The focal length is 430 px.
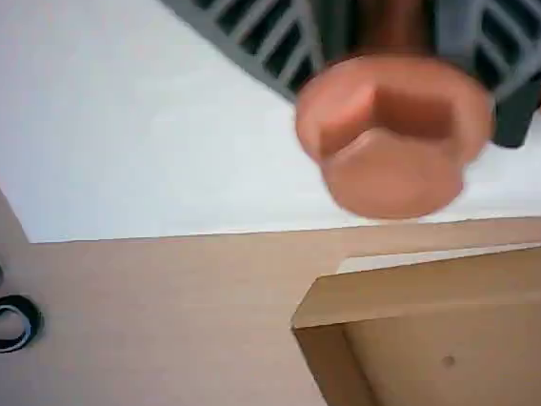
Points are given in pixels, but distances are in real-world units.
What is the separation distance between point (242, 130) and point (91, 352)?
0.200 metres

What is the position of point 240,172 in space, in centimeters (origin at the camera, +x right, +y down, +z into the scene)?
(-1.9, -2.0, 28.0)

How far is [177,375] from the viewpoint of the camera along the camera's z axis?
1.041ft

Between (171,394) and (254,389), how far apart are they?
0.063 m

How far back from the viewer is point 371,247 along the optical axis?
0.897ft

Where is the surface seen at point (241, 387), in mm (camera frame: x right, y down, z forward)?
(-21, 132, 311)

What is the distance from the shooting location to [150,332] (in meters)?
0.314

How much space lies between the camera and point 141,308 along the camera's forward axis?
311 millimetres

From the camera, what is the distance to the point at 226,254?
0.963ft

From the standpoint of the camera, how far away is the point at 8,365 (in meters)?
0.307

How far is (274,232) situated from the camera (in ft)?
0.933

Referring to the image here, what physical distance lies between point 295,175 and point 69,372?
0.219 meters

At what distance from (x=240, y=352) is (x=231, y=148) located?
5.64 inches

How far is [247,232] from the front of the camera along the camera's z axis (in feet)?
0.947

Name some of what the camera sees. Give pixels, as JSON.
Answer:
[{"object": "copper hex-head bolt", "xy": [392, 136]}]
